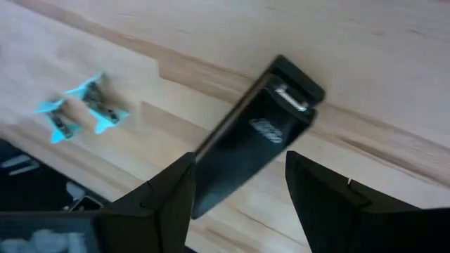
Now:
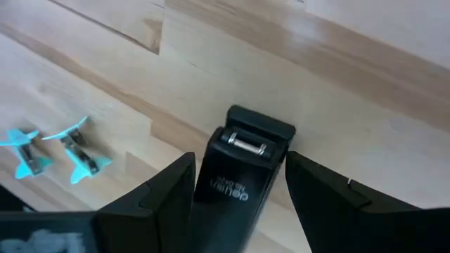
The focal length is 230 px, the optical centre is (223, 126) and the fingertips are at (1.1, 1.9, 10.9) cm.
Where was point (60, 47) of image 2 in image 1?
[69, 5]
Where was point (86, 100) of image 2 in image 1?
[98, 55]
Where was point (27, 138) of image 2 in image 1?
[54, 105]
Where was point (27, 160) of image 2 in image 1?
[59, 127]
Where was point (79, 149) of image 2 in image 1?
[100, 104]
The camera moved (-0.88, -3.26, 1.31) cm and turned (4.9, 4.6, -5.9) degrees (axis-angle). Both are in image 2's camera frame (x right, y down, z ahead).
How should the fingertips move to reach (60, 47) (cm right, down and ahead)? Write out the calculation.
Same point in image 1: (69, 5)
Lens distortion: small
Without the rotation = (69, 5) rotated by (-4.9, -4.6, 5.9) degrees = (61, 7)
Disparity in y = 7 - 47 = -40 px
Pixels from centre = 7 - 126 = -119 px
Depth = (focal length * move down - pixels from centre * move ahead) / disparity = (230 * (-3.26) - (-119) * 1.31) / (-40) = (-749.8 - (-155.89)) / (-40) = -593.91 / (-40) = 14.8 cm
Right of the camera ~ -10.6 cm
Down from the camera ~ -5.2 cm
From the fingertips = (right, down, depth) - fingertips = (-10.6, -5.2, 14.8) - (1.1, 1.9, 10.9) = (-11.7, -7.1, 3.9) cm
Is that point where the fingertips would close? no
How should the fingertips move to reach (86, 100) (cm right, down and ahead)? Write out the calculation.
Same point in image 1: (98, 55)
Lens distortion: small
Without the rotation = (98, 55) rotated by (-4.9, -4.6, 5.9) degrees = (84, 60)
Disparity in y = 60 - 100 = -40 px
Pixels from centre = 60 - 126 = -66 px
Depth = (focal length * move down - pixels from centre * move ahead) / disparity = (230 * (-3.26) - (-66) * 1.31) / (-40) = (-749.8 - (-86.46)) / (-40) = -663.34 / (-40) = 16.6 cm
Right of the camera = (x - centre x) * depth / focal length = (86 - 223) * 16.6 / 230 = -9.9 cm
Down from the camera = (y - centre y) * depth / focal length = (100 - 126) * 16.6 / 230 = -1.9 cm
From the fingertips = (right, down, depth) - fingertips = (-9.9, -1.9, 16.6) - (1.1, 1.9, 10.9) = (-11.0, -3.8, 5.7) cm
Is that point where the fingertips would close? no
